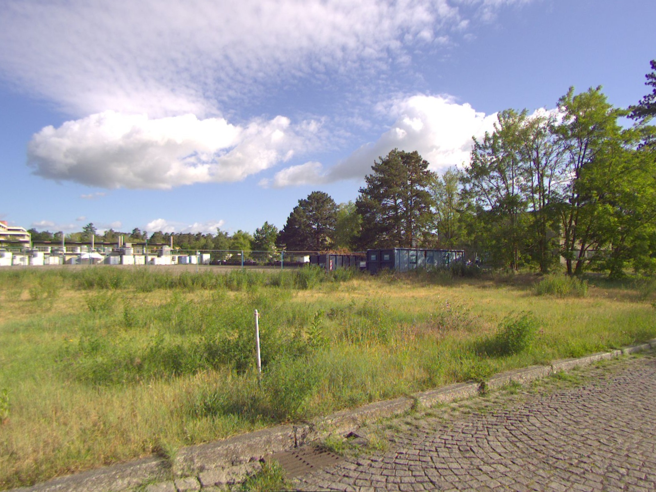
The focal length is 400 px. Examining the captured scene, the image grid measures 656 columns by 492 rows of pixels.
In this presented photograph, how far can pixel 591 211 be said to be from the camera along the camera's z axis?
1917cm

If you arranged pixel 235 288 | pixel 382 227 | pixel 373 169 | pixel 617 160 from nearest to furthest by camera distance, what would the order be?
pixel 235 288
pixel 617 160
pixel 382 227
pixel 373 169

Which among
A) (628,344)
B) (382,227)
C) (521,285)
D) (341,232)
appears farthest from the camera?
(341,232)

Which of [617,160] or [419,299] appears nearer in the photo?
[419,299]

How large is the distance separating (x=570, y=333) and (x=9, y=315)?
1163cm

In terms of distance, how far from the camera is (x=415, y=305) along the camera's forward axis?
11.6 metres

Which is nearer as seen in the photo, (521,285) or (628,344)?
(628,344)

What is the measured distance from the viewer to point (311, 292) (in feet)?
48.5

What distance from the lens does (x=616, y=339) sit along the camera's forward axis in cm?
733

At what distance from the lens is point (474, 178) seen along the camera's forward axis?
29.0 m

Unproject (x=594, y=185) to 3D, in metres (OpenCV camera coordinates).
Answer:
(12.76, -2.77, 19.98)

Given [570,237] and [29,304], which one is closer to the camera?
[29,304]

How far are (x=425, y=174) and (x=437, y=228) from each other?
40.4ft

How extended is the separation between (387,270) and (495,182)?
9.10m

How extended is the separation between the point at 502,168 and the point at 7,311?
993 inches

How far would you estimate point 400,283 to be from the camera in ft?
60.7

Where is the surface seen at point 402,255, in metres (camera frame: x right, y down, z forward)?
(4.46, 0.57, 24.48)

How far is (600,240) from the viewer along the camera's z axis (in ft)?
69.6

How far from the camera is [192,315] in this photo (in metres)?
7.65

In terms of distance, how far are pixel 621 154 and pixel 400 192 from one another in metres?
41.3

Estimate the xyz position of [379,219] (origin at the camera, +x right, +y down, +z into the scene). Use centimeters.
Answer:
(822, -399, 6524)

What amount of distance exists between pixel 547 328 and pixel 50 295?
13.8 metres

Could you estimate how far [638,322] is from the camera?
8323mm
